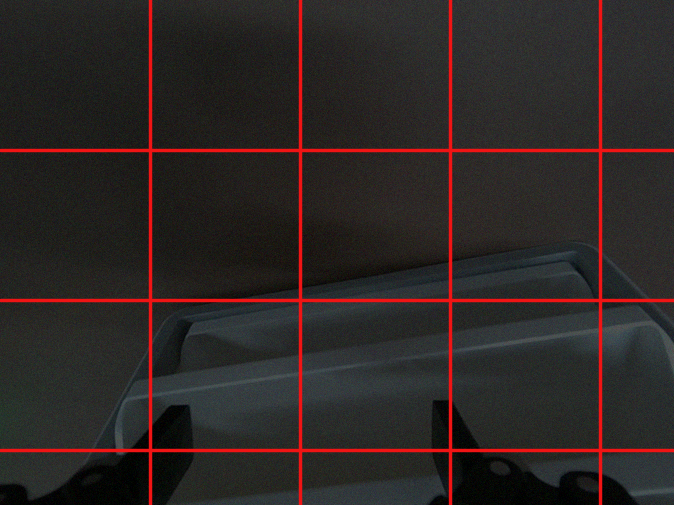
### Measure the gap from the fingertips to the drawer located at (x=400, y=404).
Around 0.055 meters, I'd say.

